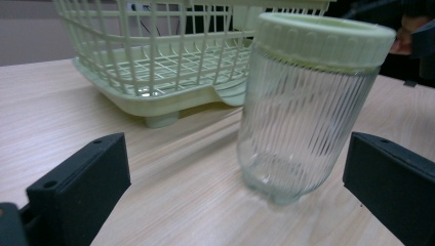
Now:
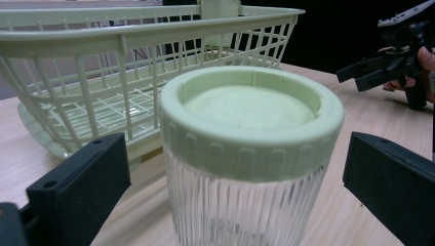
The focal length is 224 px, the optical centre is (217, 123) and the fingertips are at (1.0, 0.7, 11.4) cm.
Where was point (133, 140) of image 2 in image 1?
[179, 92]
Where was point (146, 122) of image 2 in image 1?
[190, 77]
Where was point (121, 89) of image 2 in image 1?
[179, 40]
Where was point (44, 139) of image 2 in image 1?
[101, 84]
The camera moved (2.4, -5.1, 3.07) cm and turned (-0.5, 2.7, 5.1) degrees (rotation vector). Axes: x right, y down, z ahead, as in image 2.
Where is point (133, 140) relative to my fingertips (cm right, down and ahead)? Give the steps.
Same point in image 1: (179, 92)
Lens distortion: small
Corrected for the turn = (179, 92) rotated by (0.5, -2.7, -5.1) degrees = (165, 94)
Parallax in y = 94 − 140 = -46 px
Pixels from centre = 94 − 123 = -29 px
Depth = (focal length × move down − pixels from centre × move ahead) / parallax = (224 × (-5.1) − (-29) × 3.07) / (-46) = (-1142.4 − (-89.03)) / (-46) = -1053.37 / (-46) = 22.9 cm
Right of the camera = (x − centre x) × depth / focal length = (133 − 217) × 22.9 / 224 = -8.6 cm
Down from the camera = (y − centre y) × depth / focal length = (140 − 123) × 22.9 / 224 = 1.7 cm
Offset = (right, down, depth) − fingertips = (-8.6, 1.7, 22.9) − (1.0, 0.7, 11.4) = (-9.6, 1.0, 11.5) cm
Is that point where the fingertips would close? no
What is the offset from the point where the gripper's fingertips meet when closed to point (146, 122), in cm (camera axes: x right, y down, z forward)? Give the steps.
Same point in image 1: (190, 77)
Lens distortion: small
Corrected for the turn = (190, 77) rotated by (0.5, -2.7, -5.1) degrees = (175, 78)
Parallax in y = 78 − 122 = -44 px
Pixels from centre = 78 − 123 = -45 px
Depth = (focal length × move down − pixels from centre × move ahead) / parallax = (224 × (-5.1) − (-45) × 3.07) / (-44) = (-1142.4 − (-138.15)) / (-44) = -1004.25 / (-44) = 22.8 cm
Right of the camera = (x − centre x) × depth / focal length = (146 − 217) × 22.8 / 224 = -7.2 cm
Down from the camera = (y − centre y) × depth / focal length = (122 − 123) × 22.8 / 224 = -0.1 cm
Offset = (right, down, depth) − fingertips = (-7.2, -0.1, 22.8) − (1.0, 0.7, 11.4) = (-8.2, -0.8, 11.4) cm
Is that point where the fingertips would close? no
